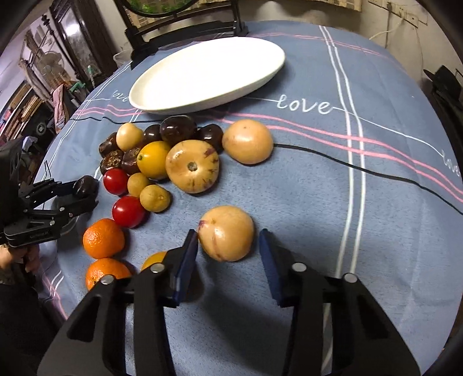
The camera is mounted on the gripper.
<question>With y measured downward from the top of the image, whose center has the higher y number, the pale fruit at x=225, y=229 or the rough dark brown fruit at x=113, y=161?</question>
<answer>the pale fruit</answer>
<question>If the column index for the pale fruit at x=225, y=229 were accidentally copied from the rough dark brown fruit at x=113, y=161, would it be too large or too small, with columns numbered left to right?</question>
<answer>too small</answer>
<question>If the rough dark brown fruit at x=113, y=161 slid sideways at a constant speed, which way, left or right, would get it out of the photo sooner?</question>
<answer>left</answer>
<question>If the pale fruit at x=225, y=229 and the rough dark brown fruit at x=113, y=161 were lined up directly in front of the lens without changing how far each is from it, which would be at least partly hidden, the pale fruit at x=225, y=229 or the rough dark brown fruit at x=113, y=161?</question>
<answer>the rough dark brown fruit</answer>
